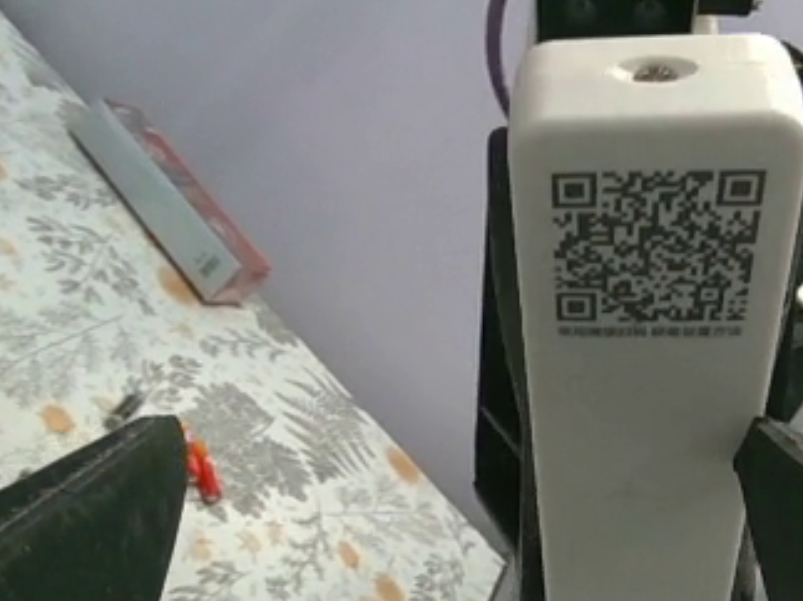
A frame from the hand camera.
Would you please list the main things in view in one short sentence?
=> In view are a white device with a QR code, dark gripper fingers, a long slim box, some small red and orange items, and a leaf-patterned surface.
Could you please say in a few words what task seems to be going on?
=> Gripping or handling a white device
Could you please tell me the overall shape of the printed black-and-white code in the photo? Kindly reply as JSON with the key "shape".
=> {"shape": "square"}
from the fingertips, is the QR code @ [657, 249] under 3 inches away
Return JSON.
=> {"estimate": true}
